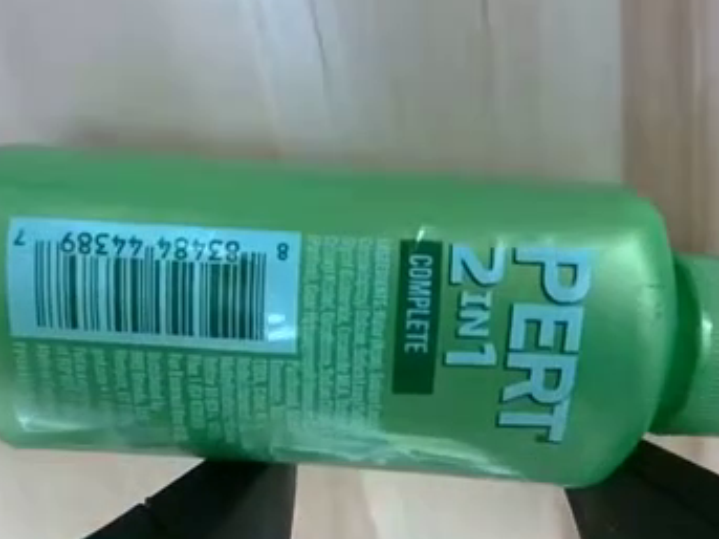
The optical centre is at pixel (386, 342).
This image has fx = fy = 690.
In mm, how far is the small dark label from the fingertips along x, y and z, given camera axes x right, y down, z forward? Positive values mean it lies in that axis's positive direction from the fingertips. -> (-7, -26, -46)
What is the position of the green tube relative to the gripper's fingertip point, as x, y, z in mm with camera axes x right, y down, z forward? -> (-26, -21, -45)
